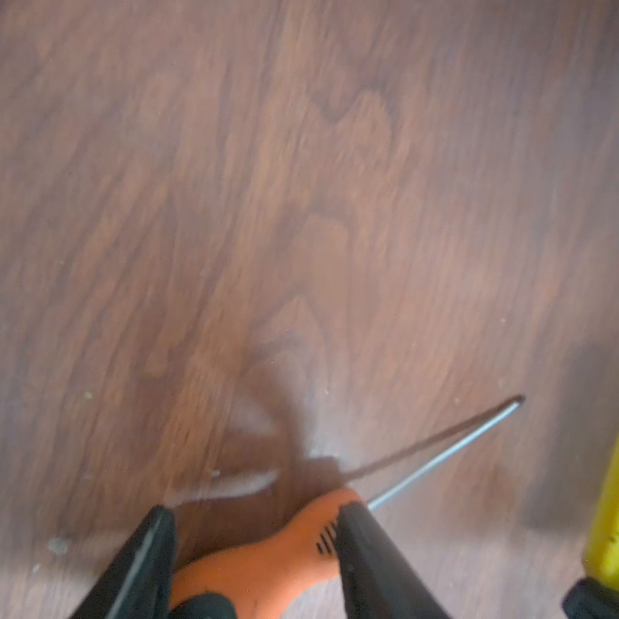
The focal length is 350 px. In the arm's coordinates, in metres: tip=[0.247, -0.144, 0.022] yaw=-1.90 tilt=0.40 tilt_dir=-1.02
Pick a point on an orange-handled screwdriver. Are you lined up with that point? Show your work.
Orange-handled screwdriver: at (270, 556)
Where the gripper would land: (249, 487)
Offset right in the picture ≈ 0.002 m
Offset up in the picture ≈ -0.009 m
Picture right, in the arm's axes = (cos(yaw), sin(yaw)) = (cos(-1.90), sin(-1.90)) = (-0.323, -0.946)
Picture up, in the arm's axes = (-sin(yaw), cos(yaw)) = (0.946, -0.323)
Move = offset right * picture right + offset up * picture up = 0.002 * (-0.323, -0.946) + (-0.009) * (0.946, -0.323) = (-0.009, 0.001) m
Goal = tip + move = (0.247, -0.144) + (-0.009, 0.001) = (0.238, -0.143) m
Length of the move = sqrt((-0.009)^2 + 0.001^2) = 0.009 m
Lined up (within 0.02 m)? 0.009 < 0.02, so yes
